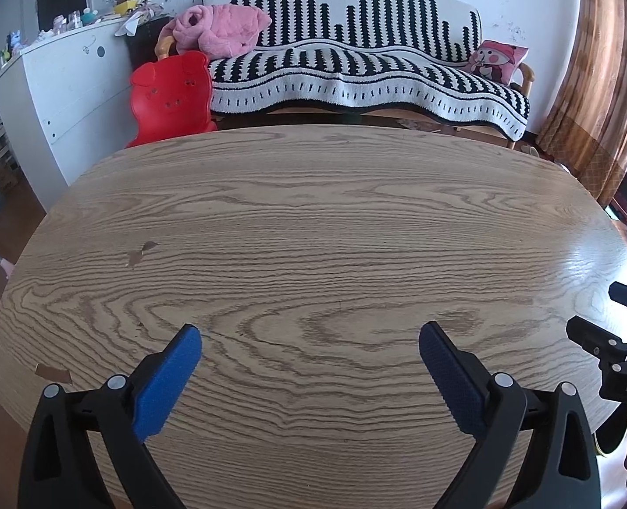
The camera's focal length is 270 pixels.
Operator: How far into the scene is the surface at (x=179, y=357), counting from the camera in centimeters? A rough figure will do. Reply in plain English.
Robot: Roughly 9 centimetres.
Operator: At which pixel can you see an oval wooden table, and how far away, in centimeters?
Robot: (x=307, y=227), 28 centimetres
Operator: Point to the pink blanket, then give the depth in centimeters.
Robot: (x=219, y=27), 83 centimetres
Operator: Looking at this photo, is the surface at (x=206, y=117) or the surface at (x=280, y=304) farther from where the picture was taken? Reply in plain English.
Robot: It would be the surface at (x=206, y=117).
Operator: Give the pixel coordinates of a pink cushion.
Robot: (x=497, y=59)
Operator: Looking at this photo, what's the depth of the red pig-shaped chair in centimeters? A rough figure will do. Reply in plain English.
Robot: Around 78 centimetres.
